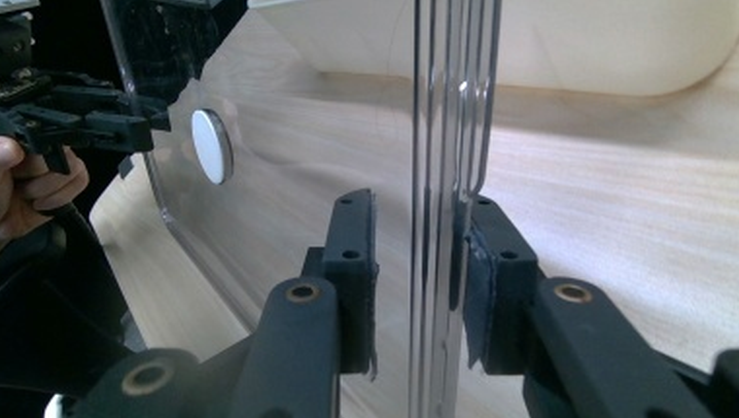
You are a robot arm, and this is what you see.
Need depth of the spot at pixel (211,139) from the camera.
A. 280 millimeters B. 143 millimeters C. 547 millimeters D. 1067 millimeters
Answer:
A
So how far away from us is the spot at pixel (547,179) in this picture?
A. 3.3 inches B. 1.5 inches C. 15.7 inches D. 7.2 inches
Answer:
D
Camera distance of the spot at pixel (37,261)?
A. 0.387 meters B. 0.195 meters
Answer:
A
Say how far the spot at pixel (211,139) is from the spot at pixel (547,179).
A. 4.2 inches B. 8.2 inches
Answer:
B
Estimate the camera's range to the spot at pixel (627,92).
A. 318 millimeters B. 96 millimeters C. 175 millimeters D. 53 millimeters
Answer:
C
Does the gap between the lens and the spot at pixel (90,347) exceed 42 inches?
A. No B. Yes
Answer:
A
